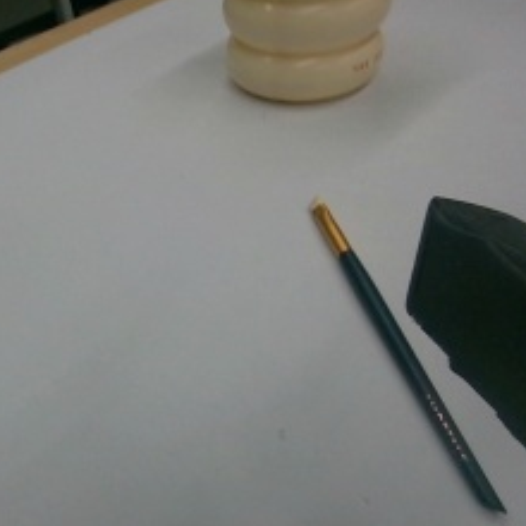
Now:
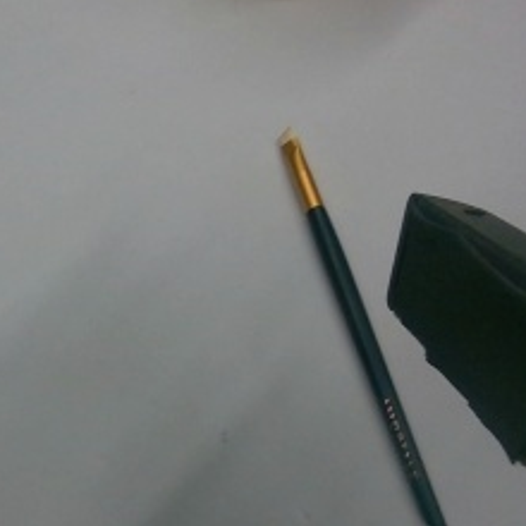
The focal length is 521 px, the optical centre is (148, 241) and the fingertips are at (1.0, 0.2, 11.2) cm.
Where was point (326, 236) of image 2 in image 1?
[358, 272]
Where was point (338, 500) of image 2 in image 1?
[391, 482]
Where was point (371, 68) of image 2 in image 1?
[382, 154]
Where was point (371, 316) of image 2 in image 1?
[404, 332]
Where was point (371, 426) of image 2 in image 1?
[416, 418]
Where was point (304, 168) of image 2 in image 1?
[333, 224]
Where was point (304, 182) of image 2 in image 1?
[334, 234]
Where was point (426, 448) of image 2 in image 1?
[471, 436]
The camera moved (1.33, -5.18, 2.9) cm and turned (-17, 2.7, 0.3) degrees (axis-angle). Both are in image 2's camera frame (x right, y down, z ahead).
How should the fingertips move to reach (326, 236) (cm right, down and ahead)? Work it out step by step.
Same point in image 1: (358, 272)
Lens distortion: small
Without the rotation = (358, 272) rotated by (17, -2.7, -0.3) degrees = (335, 115)
Parallax in y = 115 - 236 = -121 px
Pixels from centre = 115 - 241 = -126 px
Depth = (focal length * move down - pixels from centre * move ahead) / parallax = (521 * (-5.18) - (-126) * 2.9) / (-121) = (-2698.78 - (-365.4)) / (-121) = -2333.38 / (-121) = 19.3 cm
Right of the camera = (x - centre x) * depth / focal length = (326 - 148) * 19.3 / 521 = 6.6 cm
Down from the camera = (y - centre y) * depth / focal length = (236 - 241) * 19.3 / 521 = -0.2 cm
From the fingertips = (right, down, depth) - fingertips = (6.6, -0.2, 19.3) - (1.0, 0.2, 11.2) = (5.6, -0.4, 8.1) cm
Between the fingers? no
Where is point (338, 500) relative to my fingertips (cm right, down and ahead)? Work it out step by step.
Same point in image 1: (391, 482)
Lens distortion: small
Without the rotation = (391, 482) rotated by (17, -2.7, -0.3) degrees = (344, 309)
Parallax in y = 309 - 500 = -191 px
Pixels from centre = 309 - 241 = 68 px
Depth = (focal length * move down - pixels from centre * move ahead) / parallax = (521 * (-5.18) - 68 * 2.9) / (-191) = (-2698.78 - 197.2) / (-191) = -2895.98 / (-191) = 15.2 cm
Right of the camera = (x - centre x) * depth / focal length = (338 - 148) * 15.2 / 521 = 5.5 cm
Down from the camera = (y - centre y) * depth / focal length = (500 - 241) * 15.2 / 521 = 7.6 cm
From the fingertips = (right, down, depth) - fingertips = (5.5, 7.6, 15.2) - (1.0, 0.2, 11.2) = (4.5, 7.4, 4.0) cm
Between the fingers? no
